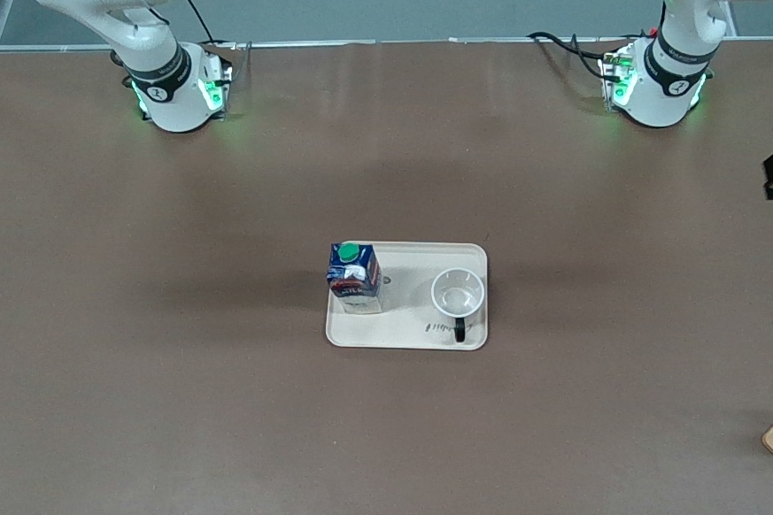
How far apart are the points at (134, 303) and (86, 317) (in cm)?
9.3
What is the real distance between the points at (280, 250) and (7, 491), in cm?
64.3
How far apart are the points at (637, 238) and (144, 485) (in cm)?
103.5
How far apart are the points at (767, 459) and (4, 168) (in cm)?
162.2
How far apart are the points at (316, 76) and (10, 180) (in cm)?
69.7
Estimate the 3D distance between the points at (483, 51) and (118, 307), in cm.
96.4
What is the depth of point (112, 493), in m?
1.023
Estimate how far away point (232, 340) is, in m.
1.120
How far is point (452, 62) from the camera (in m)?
1.327
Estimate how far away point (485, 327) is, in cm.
110.5
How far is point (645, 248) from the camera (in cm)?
116.8
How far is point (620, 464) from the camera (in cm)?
102.1
